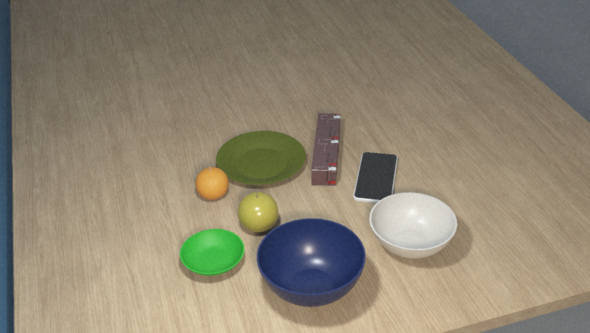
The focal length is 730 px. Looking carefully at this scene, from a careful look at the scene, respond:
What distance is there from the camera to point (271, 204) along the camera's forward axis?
1.25 m

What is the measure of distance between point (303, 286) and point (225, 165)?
0.35 m

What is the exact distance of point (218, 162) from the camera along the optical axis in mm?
1414

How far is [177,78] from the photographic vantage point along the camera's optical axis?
171.3cm

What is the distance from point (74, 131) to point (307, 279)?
66.2cm

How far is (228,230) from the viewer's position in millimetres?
1288

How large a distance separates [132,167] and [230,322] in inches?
18.02

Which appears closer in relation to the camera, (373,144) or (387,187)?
(387,187)

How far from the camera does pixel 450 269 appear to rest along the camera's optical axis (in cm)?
119.7

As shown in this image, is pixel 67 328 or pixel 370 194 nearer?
pixel 67 328

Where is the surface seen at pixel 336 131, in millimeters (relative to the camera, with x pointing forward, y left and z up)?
(1454, -82, 69)

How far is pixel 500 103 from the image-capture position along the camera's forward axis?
1589 millimetres

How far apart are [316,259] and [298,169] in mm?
234

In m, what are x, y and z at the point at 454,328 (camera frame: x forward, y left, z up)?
(1.102, -0.241, -0.245)

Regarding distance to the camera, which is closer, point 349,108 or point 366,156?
point 366,156

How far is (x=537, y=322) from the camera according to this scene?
6.770 feet

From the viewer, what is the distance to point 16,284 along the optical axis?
119.9 cm
